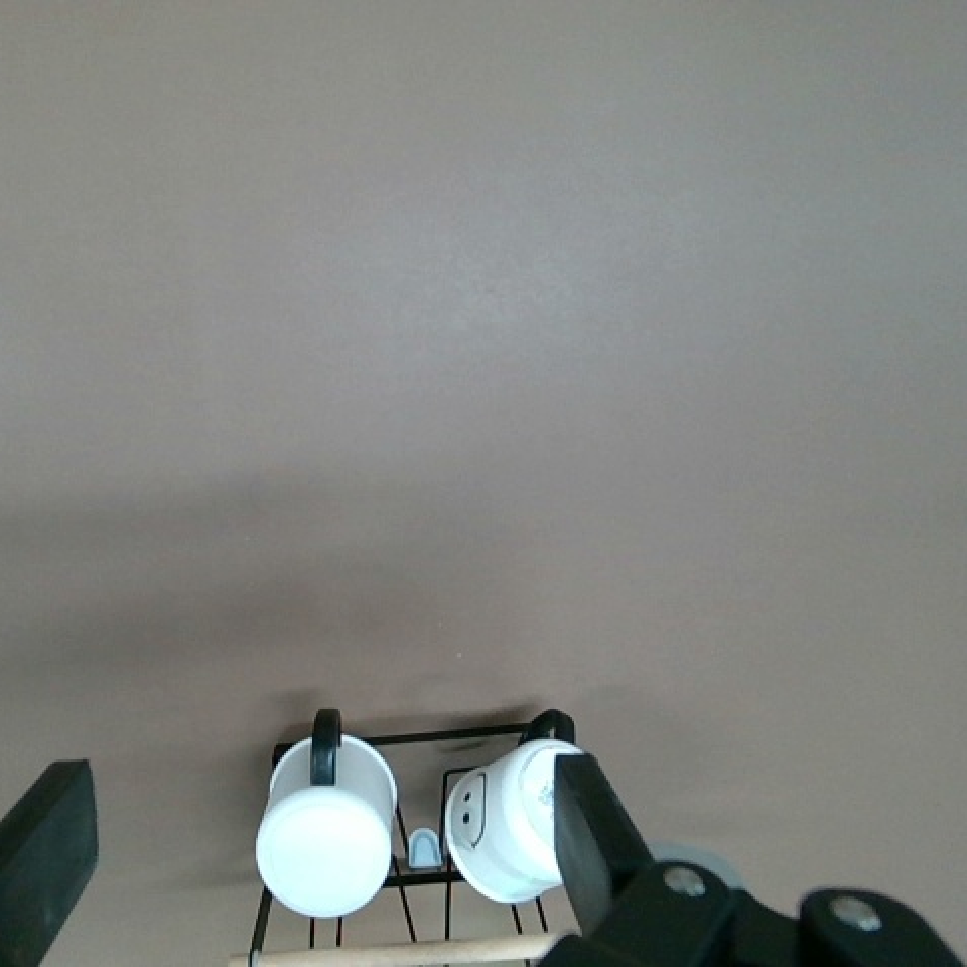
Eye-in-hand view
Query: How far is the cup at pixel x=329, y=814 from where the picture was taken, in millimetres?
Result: 494 mm
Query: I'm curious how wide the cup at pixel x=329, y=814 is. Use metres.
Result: 0.083 m
